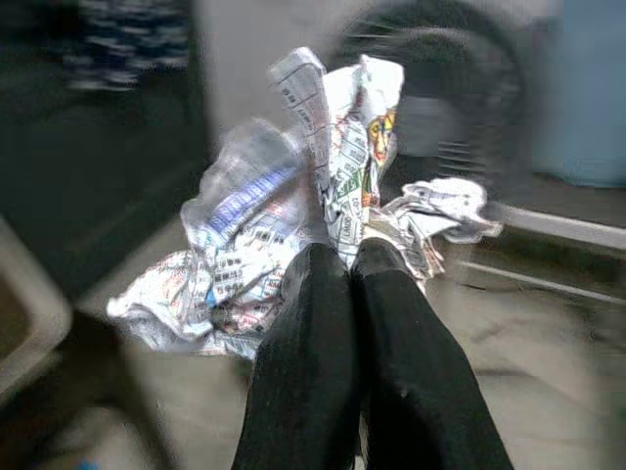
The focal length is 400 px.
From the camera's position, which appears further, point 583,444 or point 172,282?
point 583,444

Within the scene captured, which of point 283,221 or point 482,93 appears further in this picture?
point 482,93

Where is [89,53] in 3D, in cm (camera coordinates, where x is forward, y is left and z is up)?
(84.8, 48.0, 38.5)

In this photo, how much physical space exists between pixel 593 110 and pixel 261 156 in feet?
3.208

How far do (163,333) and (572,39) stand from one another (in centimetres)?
105.0

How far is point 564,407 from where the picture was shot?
2.780ft

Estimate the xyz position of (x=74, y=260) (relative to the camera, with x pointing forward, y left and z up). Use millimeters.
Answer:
(943, 567, -66)

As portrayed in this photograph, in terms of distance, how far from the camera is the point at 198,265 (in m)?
0.113

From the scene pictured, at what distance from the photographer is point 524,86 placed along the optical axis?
36.8cm

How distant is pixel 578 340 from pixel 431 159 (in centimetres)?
83.9

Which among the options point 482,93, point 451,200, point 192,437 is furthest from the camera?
point 192,437

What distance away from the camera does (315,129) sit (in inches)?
3.98

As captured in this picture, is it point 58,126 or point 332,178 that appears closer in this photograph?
point 332,178

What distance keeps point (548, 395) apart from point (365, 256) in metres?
0.988

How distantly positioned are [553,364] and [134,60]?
46.44 inches

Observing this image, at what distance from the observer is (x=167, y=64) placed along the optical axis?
971 mm

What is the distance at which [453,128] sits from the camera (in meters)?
0.388

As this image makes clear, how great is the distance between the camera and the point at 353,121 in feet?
0.325

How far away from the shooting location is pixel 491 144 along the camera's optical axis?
387 millimetres

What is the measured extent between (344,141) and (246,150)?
0.109ft

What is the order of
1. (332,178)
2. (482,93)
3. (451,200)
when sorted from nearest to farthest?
(332,178) < (451,200) < (482,93)

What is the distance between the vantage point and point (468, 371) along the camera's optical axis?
0.062 metres

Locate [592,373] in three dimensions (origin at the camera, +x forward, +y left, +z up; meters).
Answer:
(0.902, -0.633, -0.318)
